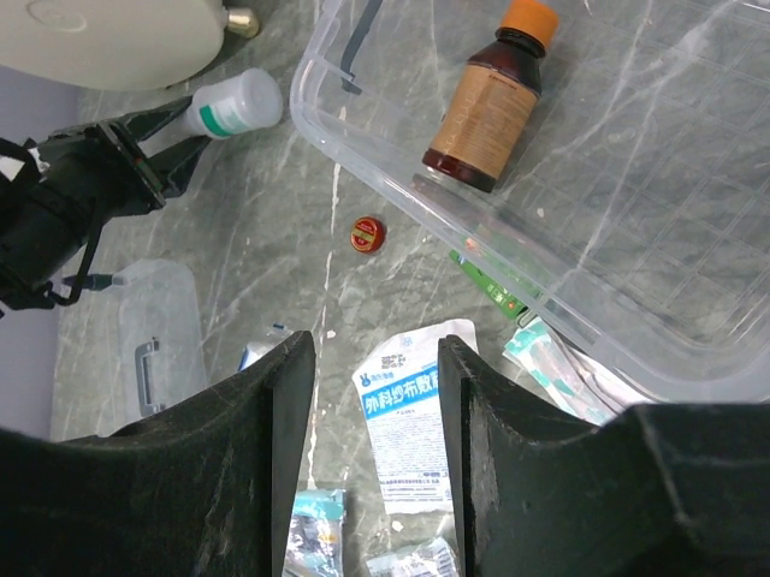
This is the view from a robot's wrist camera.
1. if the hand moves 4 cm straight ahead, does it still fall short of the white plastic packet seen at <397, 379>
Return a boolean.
true
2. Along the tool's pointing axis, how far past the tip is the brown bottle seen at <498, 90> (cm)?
approx. 15.2 cm
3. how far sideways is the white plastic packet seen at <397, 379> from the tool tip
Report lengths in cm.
0.5 cm right
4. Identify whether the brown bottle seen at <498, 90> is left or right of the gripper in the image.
right
